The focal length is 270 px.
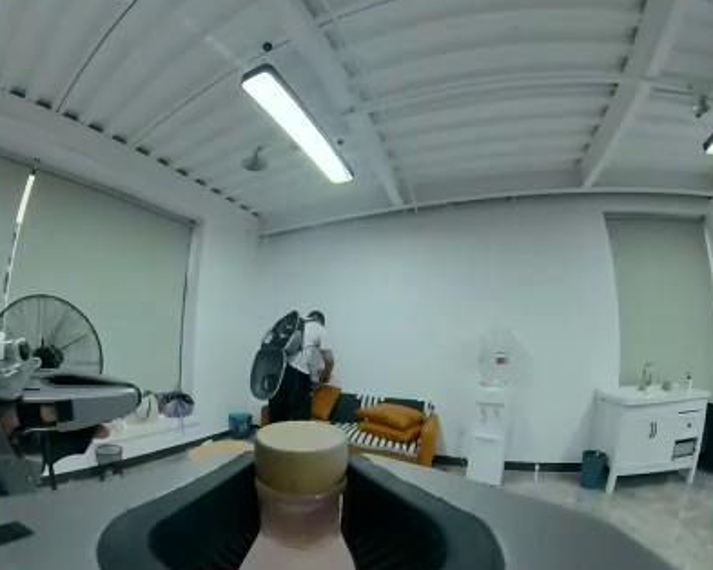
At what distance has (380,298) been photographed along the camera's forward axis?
3124 mm

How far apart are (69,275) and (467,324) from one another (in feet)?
12.320

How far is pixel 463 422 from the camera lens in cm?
255.0

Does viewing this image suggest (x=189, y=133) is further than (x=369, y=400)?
No

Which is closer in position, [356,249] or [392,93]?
[392,93]

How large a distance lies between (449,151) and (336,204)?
4.700 feet

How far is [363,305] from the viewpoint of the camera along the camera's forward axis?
3173 mm

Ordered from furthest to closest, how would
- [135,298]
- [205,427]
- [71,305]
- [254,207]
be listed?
[254,207] > [205,427] > [135,298] > [71,305]

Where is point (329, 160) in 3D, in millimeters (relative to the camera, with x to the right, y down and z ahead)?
(-177, -919, 1986)

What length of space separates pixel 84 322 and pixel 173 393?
164.9 cm

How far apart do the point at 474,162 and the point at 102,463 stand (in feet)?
14.128

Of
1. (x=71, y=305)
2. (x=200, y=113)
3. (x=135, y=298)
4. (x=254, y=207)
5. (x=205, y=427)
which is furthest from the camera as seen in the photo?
(x=254, y=207)

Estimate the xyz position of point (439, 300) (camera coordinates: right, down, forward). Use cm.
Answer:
(87.1, 14.9, 290.1)

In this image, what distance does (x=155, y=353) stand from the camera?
92.48 inches

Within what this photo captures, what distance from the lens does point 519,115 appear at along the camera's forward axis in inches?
77.06

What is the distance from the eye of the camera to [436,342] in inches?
111.20

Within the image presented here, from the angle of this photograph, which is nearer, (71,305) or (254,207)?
(71,305)

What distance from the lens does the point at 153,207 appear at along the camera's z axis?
2439 mm

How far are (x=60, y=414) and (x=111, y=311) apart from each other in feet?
9.016

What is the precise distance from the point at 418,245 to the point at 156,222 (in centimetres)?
286.3

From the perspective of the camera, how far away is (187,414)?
237.5cm

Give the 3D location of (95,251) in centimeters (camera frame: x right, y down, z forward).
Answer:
(-233.5, -39.5, 184.9)

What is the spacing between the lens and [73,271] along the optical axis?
1644mm
